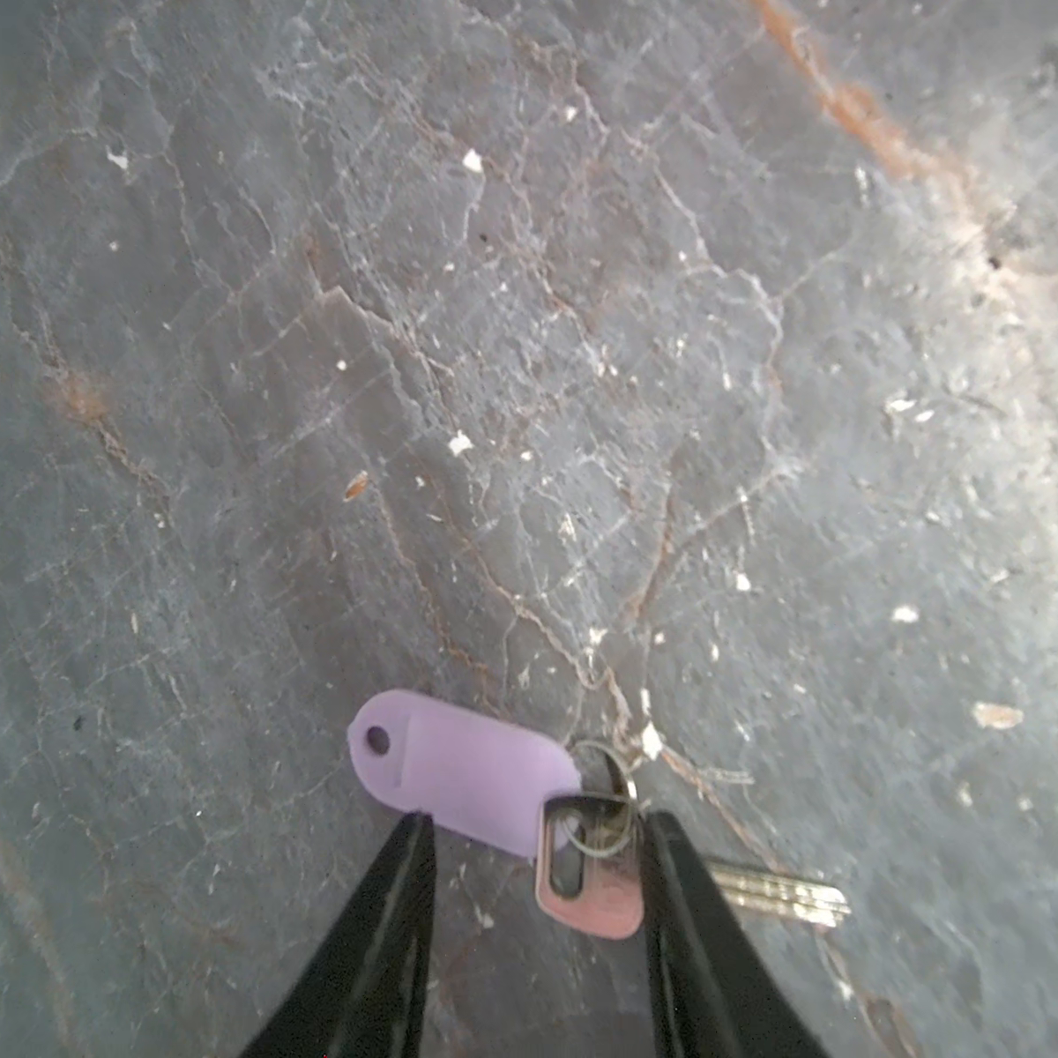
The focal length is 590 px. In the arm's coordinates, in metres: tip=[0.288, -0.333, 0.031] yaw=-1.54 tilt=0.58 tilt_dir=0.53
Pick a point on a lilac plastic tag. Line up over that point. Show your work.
Lilac plastic tag: pixel (482, 778)
Spot straight below the gripper: (561, 801)
Error right in the image ≈ -0.016 m
Error up in the image ≈ 0.002 m
Image right, in the arm's axes = (cos(yaw), sin(yaw)) = (cos(-1.54), sin(-1.54)) = (0.031, -1.000)
Image up, in the arm's axes = (-sin(yaw), cos(yaw)) = (1.000, 0.031)
Move = error right * image right + error up * image up = -0.016 * (0.031, -1.000) + 0.002 * (1.000, 0.031) = (0.002, 0.016) m
Target = tip + move = (0.288, -0.333) + (0.002, 0.016) = (0.290, -0.317) m
Distance to move = sqrt(0.002^2 + 0.016^2) = 0.016 m
Lined up before the move (within 0.02 m)? 0.016 < 0.02, so yes
